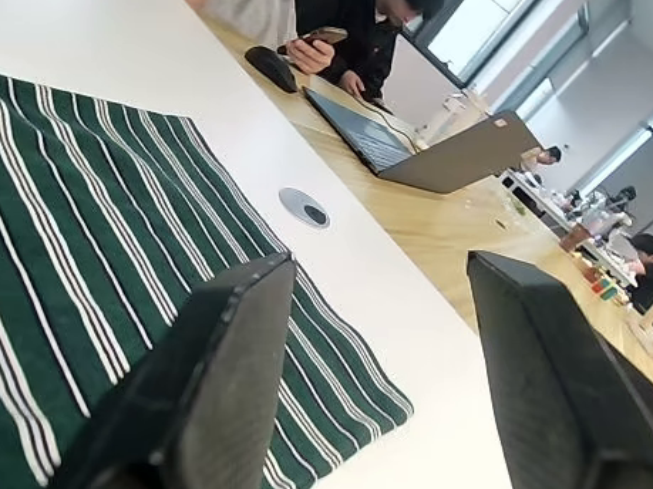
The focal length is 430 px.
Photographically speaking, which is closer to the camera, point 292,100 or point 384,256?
point 384,256

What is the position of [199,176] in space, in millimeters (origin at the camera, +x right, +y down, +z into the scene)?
(-98, -52, 350)

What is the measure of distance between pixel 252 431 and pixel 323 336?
0.219 m

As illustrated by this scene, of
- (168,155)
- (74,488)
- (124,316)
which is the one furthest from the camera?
(168,155)

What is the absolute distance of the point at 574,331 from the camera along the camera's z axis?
0.062 m

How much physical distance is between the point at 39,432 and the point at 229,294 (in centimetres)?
13.4

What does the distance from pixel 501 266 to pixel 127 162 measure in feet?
0.917

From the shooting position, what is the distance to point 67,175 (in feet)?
0.854

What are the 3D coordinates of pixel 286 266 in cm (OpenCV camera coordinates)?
(-0.9, 0.5, 9.6)

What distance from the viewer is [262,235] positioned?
0.343m

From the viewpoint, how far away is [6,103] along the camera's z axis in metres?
0.277

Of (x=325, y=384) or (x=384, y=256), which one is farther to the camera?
(x=384, y=256)

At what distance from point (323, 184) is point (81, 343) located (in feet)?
1.175

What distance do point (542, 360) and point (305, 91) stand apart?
2.866ft

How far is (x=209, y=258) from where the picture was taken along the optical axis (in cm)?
28.2

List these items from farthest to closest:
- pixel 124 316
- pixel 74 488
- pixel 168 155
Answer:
pixel 168 155
pixel 124 316
pixel 74 488

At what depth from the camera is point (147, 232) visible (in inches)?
10.36

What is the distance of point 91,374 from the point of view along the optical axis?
0.183 metres

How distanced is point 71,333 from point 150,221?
9.7 cm

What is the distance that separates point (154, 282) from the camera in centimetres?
23.7

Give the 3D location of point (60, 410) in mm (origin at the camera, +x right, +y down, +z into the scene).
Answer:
(-97, 61, 168)

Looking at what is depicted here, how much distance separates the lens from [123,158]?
11.92 inches
